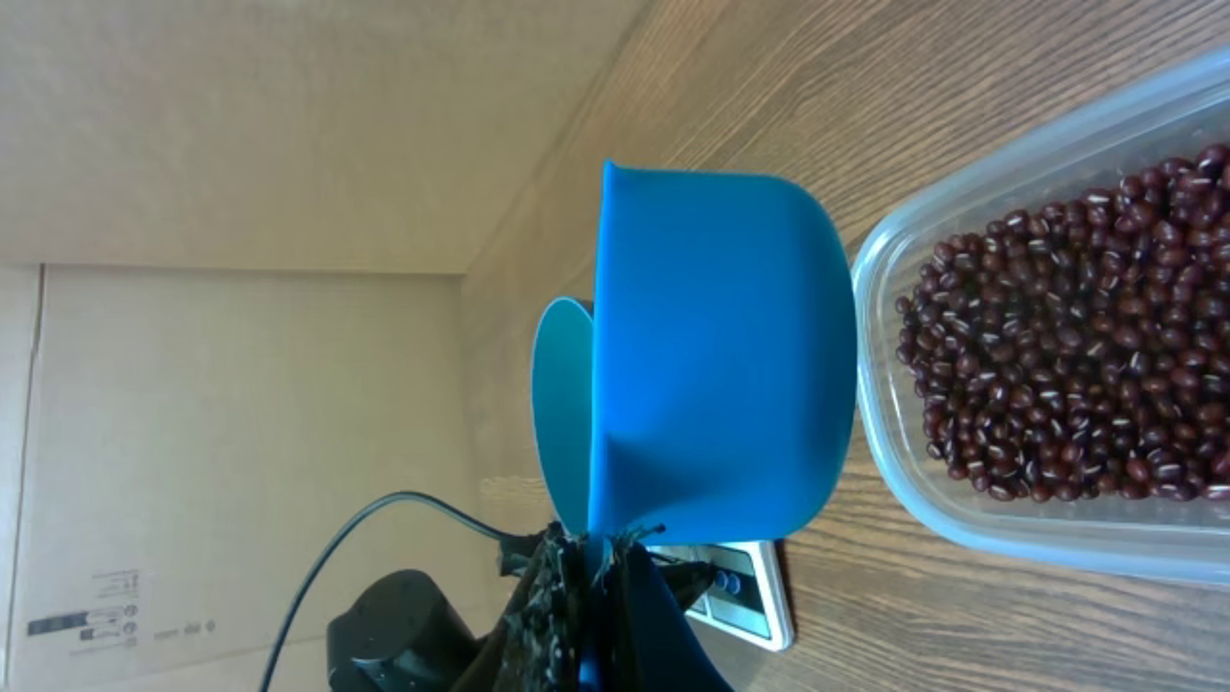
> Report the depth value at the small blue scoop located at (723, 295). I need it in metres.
0.094m
